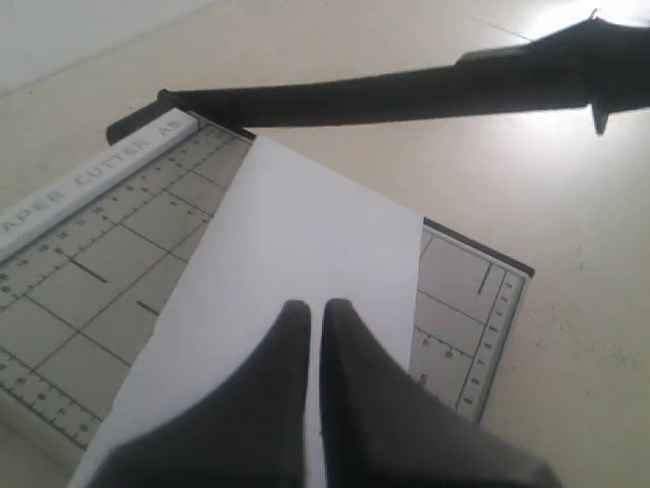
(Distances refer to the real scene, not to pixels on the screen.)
Question: I want to know how far the spot at pixel (153, 419) is from the spot at pixel (554, 259). A rough figure will do.
Answer: ~25 centimeters

Question: Please report the distance between the lens and the spot at pixel (42, 248). A rough figure will do.
Answer: ~22 centimeters

Question: Which is further off, the spot at pixel (254, 223) or the spot at pixel (23, 121)?
Answer: the spot at pixel (23, 121)

Question: Tell me how far into the scene the spot at pixel (226, 330) sits, measured from the camera. A rough figure will do.
Answer: ~20 centimeters

